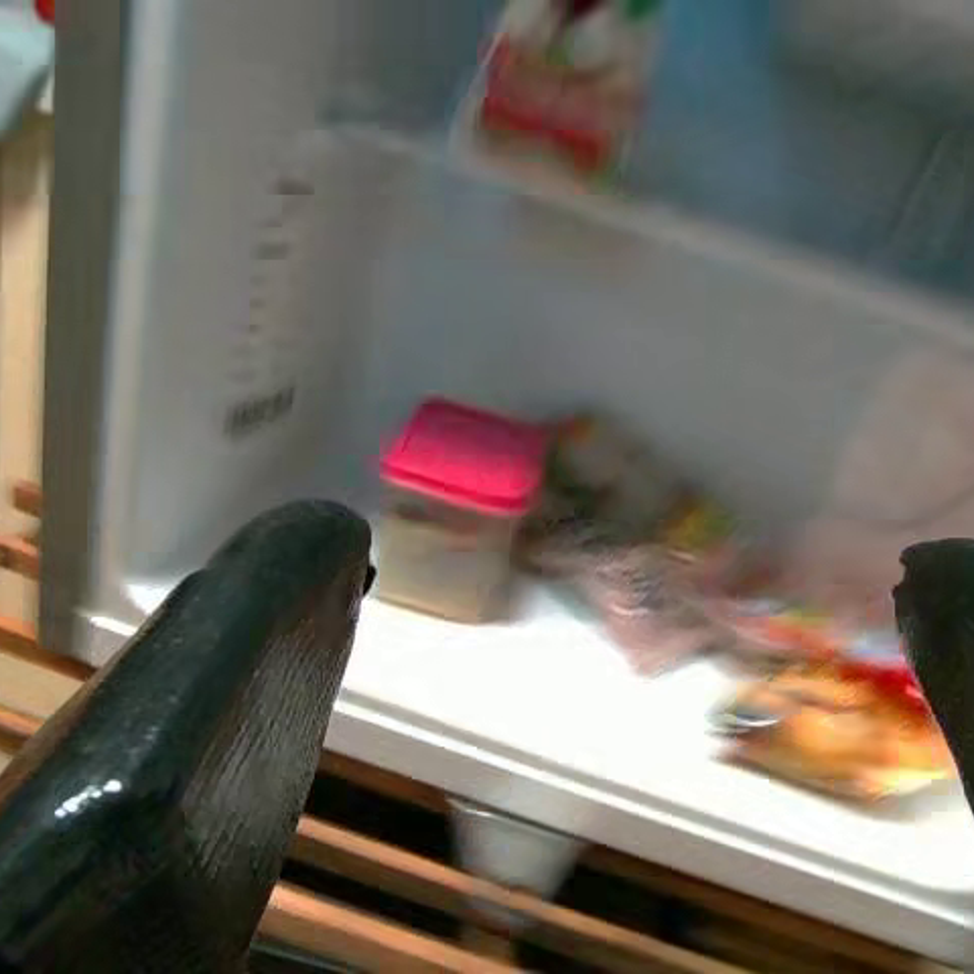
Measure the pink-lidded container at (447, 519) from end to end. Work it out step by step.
True span ≈ 9.9 cm
Opposite edges: (422, 609), (479, 409)
Span in pixels = sqrt((479 - 422)^2 + (609 - 409)^2) = 208 px
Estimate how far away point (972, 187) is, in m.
0.471
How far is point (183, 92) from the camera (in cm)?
27.0
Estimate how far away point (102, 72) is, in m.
0.252
